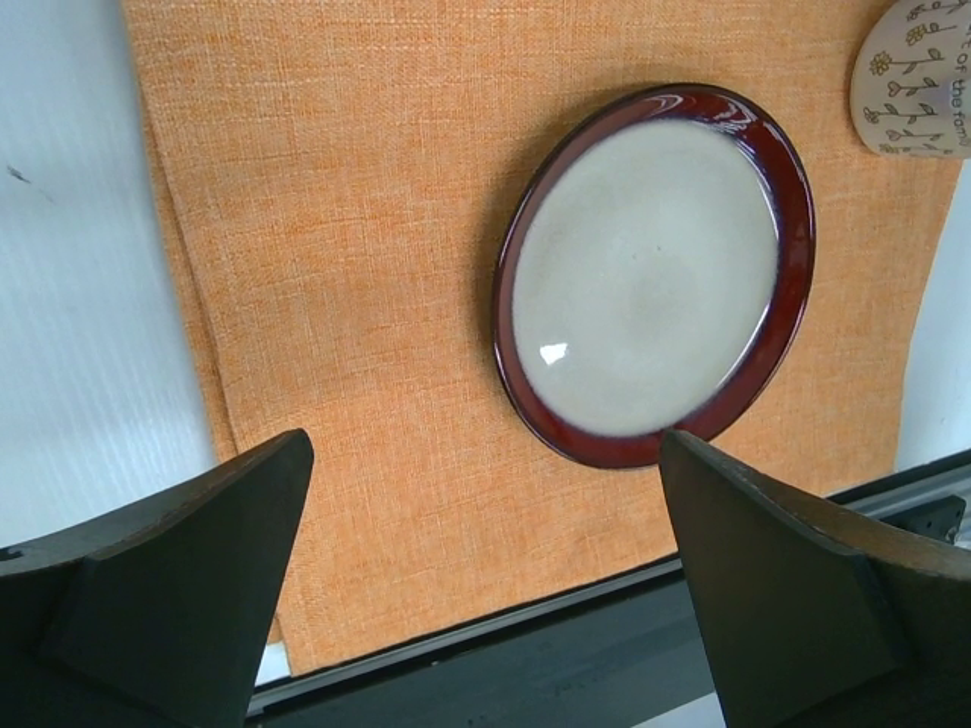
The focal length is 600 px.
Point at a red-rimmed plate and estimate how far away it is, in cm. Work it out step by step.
Pixel: (653, 291)
Edges: (591, 464), (716, 87)
Span in pixels = sqrt((716 - 591)^2 + (464 - 87)^2) = 397 px
Actual span ≈ 19.8 cm
Depth = focal length * actual span / span in pixels = 600 * 19.8 / 397 = 29.9 cm
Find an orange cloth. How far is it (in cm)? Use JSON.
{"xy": [352, 147], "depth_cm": 24.5}
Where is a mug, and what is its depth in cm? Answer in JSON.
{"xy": [912, 75], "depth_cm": 30.3}
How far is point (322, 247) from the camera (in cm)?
25.5
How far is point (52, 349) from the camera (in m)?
0.232
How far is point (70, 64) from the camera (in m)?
0.206
